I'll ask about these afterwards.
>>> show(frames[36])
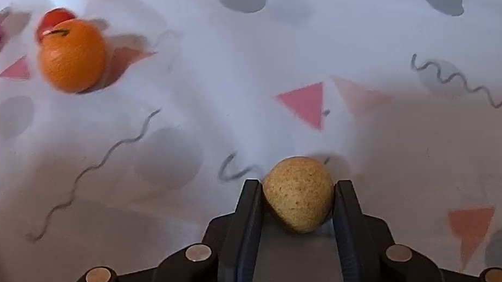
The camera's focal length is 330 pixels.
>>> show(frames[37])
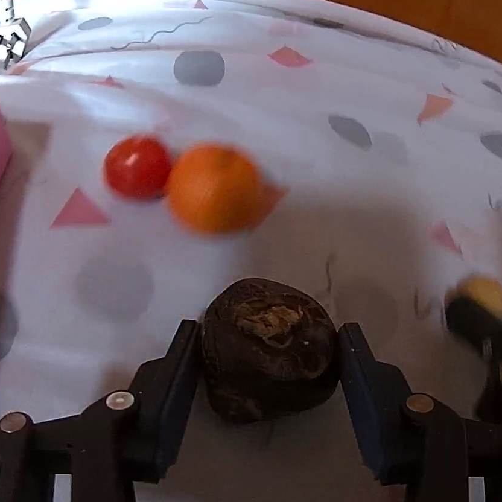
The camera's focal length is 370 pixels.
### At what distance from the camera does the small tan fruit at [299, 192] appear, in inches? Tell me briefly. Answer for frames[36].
Around 4.3 in.

